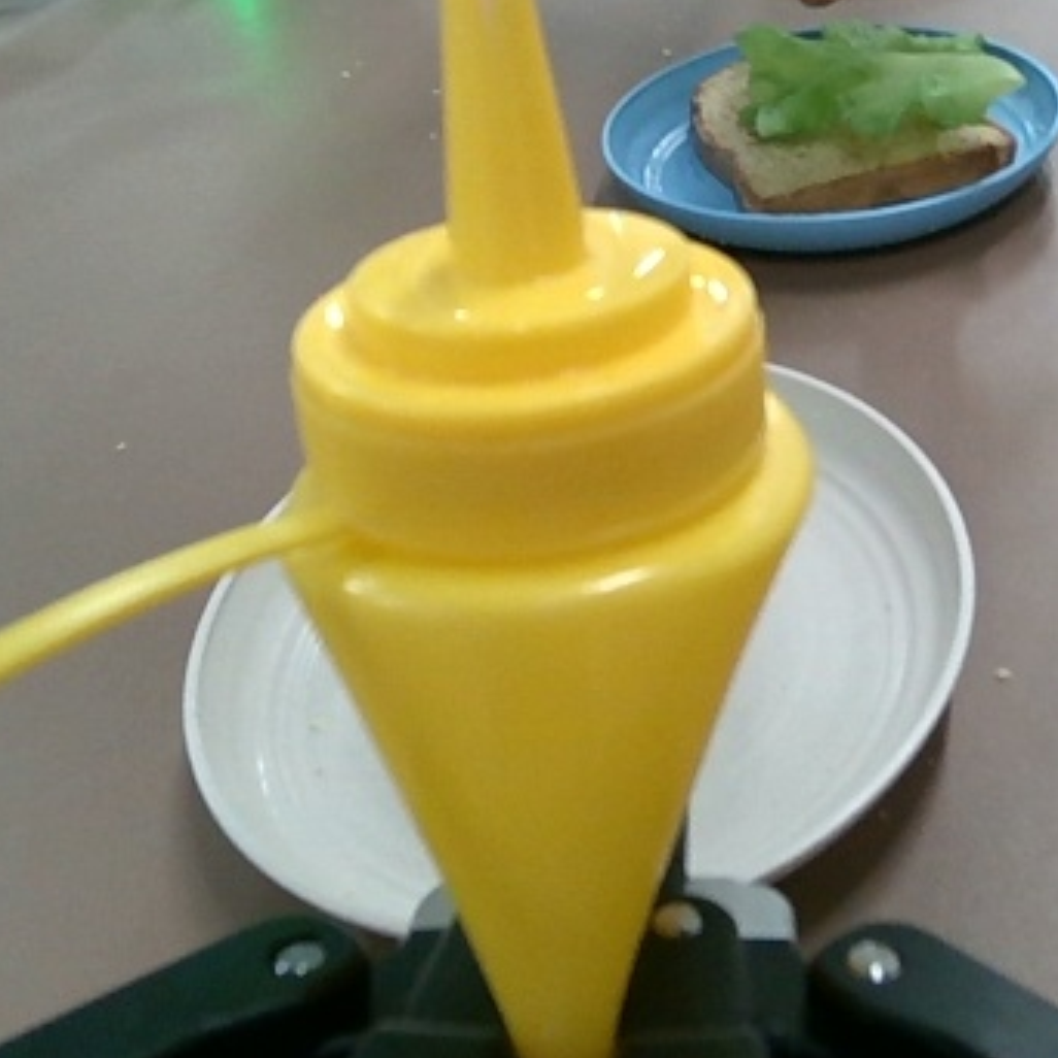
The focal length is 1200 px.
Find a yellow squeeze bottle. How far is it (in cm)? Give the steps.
Position in the image: (561, 468)
Endpoints: (302, 435), (770, 587)
Size in pixels = √((770 - 302)² + (587 - 435)²) = 492 px
Real size ≈ 3.7 cm
Distance from the camera = focal length × real size / size in pixels = 1200 × 3.7 / 492 = 9.0 cm
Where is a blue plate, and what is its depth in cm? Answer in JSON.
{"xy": [657, 168], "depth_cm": 52.1}
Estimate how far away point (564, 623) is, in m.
0.085
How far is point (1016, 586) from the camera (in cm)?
31.8
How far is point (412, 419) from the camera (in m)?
0.083
